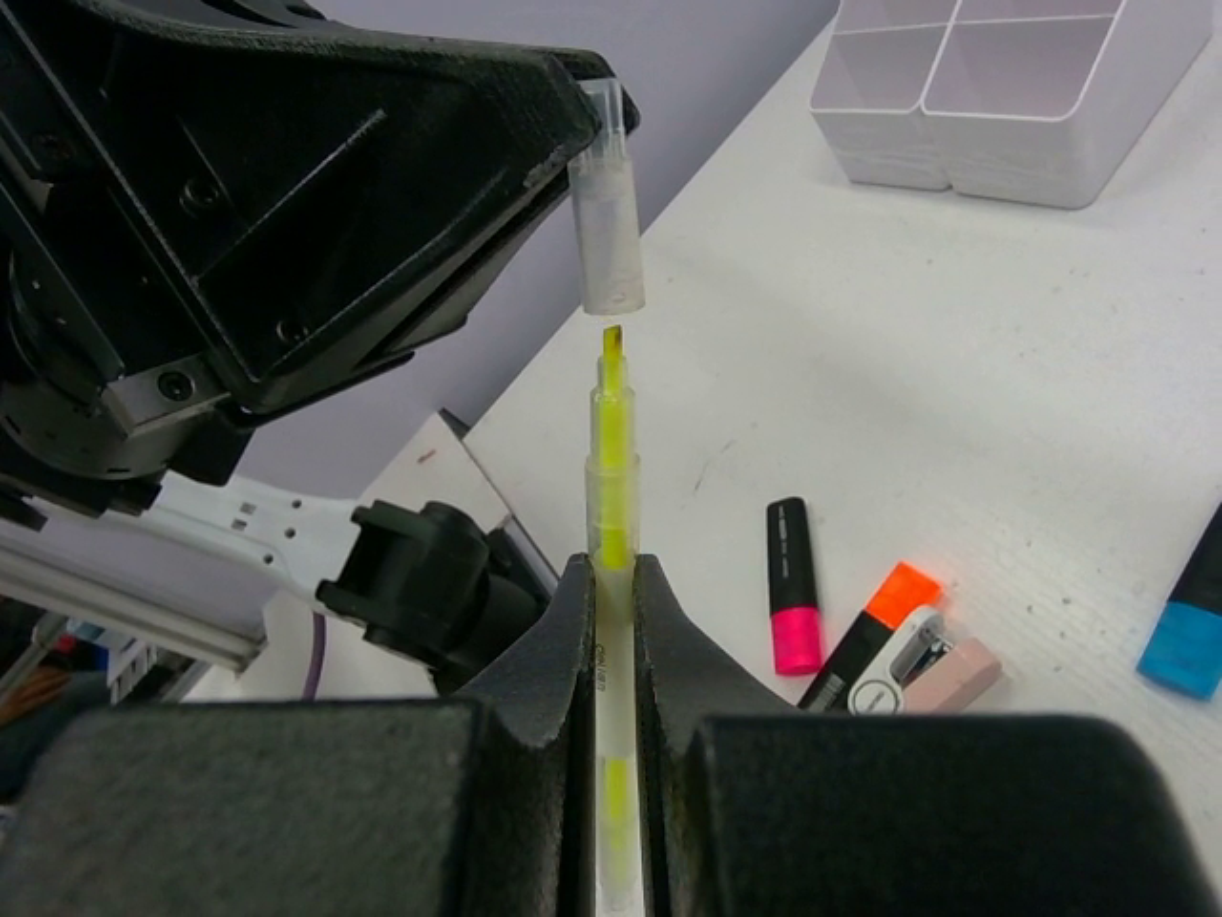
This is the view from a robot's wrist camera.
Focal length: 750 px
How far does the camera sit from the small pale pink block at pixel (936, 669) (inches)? 13.3 inches
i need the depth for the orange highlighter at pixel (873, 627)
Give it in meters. 0.374 meters
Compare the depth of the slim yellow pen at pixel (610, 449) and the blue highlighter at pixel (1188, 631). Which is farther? The blue highlighter
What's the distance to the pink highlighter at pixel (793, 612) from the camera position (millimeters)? 403 millimeters
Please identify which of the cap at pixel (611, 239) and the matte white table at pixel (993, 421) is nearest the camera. The cap
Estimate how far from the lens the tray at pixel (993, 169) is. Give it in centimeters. 45.2 centimeters
